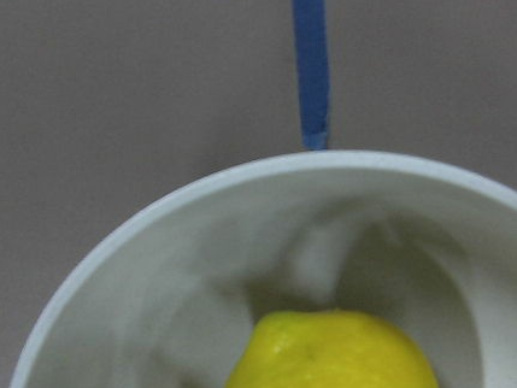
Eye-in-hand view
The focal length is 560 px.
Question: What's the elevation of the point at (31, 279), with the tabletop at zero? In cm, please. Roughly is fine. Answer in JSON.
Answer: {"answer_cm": 0}

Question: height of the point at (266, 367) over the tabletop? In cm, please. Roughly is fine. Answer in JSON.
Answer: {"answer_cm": 5}

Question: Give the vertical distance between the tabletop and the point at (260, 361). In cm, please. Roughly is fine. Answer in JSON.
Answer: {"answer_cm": 5}

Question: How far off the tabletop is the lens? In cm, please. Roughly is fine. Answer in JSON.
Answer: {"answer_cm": 18}

